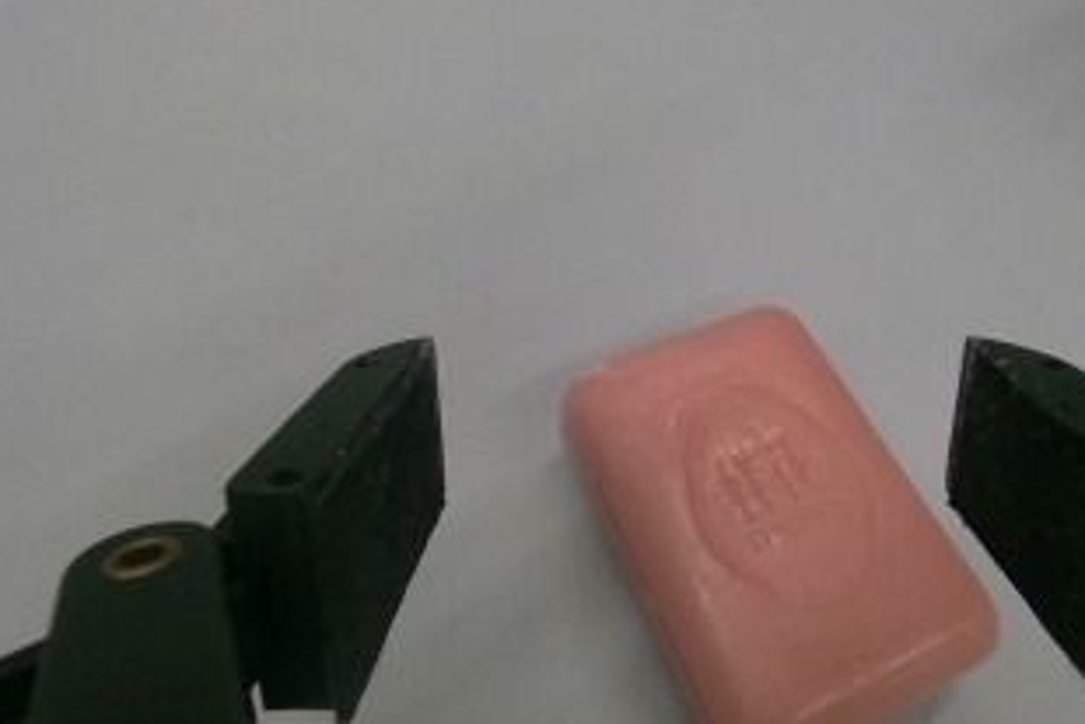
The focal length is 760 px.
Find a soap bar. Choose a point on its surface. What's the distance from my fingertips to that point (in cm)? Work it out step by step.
Where the fingertips would meet: at (681, 393), depth ≈ 11.4 cm
Soap bar: at (813, 596), depth ≈ 12.4 cm
Forward = object depth − fingertip depth = 12.4 − 11.4 = 1.0 cm
Right of the fingertips ≈ 2.3 cm
Down from the fingertips ≈ 3.4 cm
Distance = √(forward² + right² + down²) = √(1.0² + 2.3² + 3.4²) = 4.2 cm
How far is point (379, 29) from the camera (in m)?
0.24
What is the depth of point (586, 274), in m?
0.19
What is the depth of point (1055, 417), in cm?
8.1
